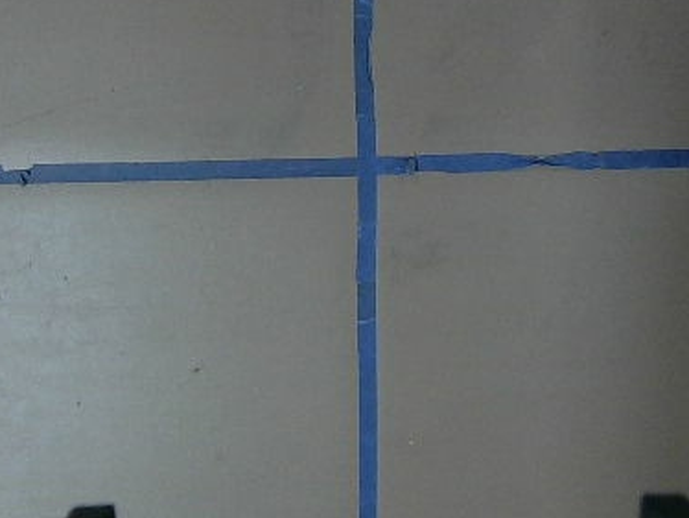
1. Can you measure the spot at pixel (678, 32) to the spot at pixel (496, 172), in inches? Return JSON.
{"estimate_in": 4.6}
2. For this image, determine the depth of the spot at pixel (221, 146). (in inches) Return JSON.
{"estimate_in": 17.2}
3. the depth at the spot at pixel (61, 205), in inches? Return JSON.
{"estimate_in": 17.3}
4. distance camera the spot at pixel (496, 172)
(in inches) Return JSON.
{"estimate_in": 17.7}
5. How far away from the viewer does the spot at pixel (638, 303) sit, in inches? Return JSON.
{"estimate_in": 18.5}
6. Please tell me the depth of the spot at pixel (678, 32) as seen from the camera. (in inches) Return JSON.
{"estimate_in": 17.3}
